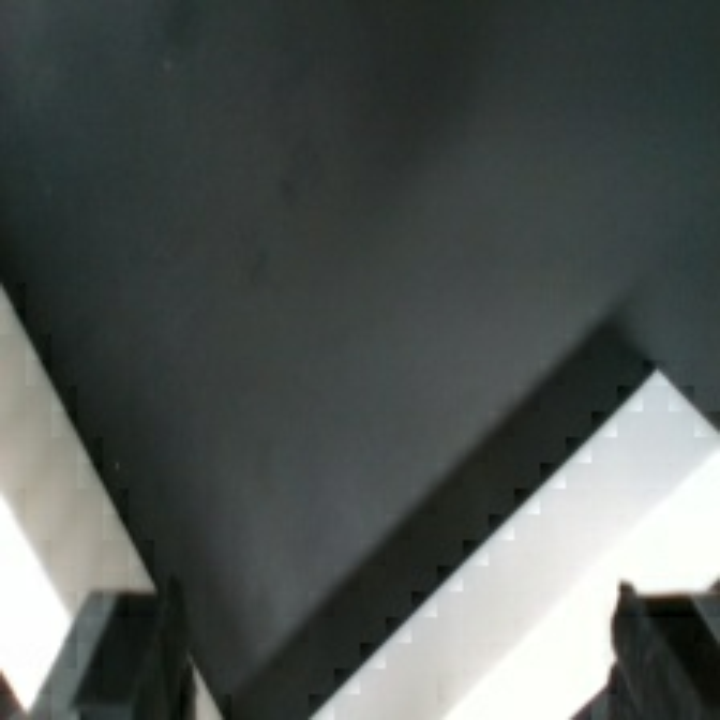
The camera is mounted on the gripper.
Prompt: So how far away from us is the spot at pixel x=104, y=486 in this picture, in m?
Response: 0.144 metres.

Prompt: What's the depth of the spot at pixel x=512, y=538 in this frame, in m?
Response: 0.148 metres.

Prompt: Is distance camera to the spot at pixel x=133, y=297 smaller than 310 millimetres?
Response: Yes.

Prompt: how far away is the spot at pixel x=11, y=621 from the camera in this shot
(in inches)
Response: 4.8 inches.

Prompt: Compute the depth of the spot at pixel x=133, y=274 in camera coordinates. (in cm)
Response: 13.5 centimetres.

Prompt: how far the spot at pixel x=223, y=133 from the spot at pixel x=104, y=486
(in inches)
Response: 2.6 inches.

